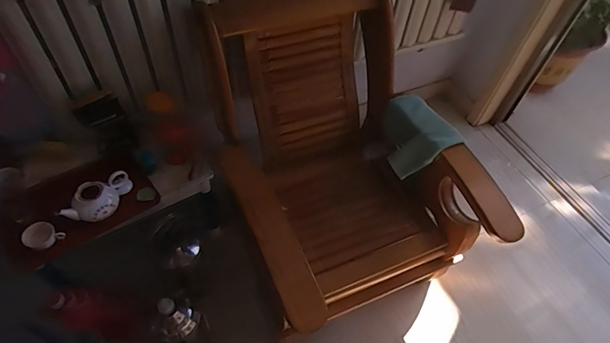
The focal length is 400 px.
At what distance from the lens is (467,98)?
2104mm

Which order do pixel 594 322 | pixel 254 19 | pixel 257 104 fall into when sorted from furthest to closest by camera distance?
pixel 594 322 > pixel 257 104 > pixel 254 19

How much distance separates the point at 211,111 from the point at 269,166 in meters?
0.287

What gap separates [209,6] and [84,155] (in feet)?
2.186

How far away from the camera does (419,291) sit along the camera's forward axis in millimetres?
1550

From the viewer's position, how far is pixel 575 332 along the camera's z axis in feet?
5.173

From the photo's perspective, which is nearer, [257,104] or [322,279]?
[322,279]

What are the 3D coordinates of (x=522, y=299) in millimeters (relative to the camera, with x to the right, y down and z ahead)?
(897, 526, 1647)

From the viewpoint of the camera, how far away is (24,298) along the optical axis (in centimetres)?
110.4

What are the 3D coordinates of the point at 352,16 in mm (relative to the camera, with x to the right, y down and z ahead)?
(160, -519, 1339)

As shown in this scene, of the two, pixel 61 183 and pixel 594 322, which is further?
pixel 594 322

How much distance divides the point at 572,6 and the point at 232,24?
1421 millimetres

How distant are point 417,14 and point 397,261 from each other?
103.7cm

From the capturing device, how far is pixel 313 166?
4.907 ft

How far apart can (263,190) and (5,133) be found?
0.795m

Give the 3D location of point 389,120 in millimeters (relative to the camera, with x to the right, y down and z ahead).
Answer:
(303, -184, 1436)

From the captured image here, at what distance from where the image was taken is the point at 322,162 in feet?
4.925

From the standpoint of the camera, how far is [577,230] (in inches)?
68.72

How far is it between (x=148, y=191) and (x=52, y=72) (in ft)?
1.409

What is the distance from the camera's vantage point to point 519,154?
2.137 metres

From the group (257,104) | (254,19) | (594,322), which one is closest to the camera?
(254,19)

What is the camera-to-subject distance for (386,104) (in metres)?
1.467

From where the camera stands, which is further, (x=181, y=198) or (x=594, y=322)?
(x=594, y=322)
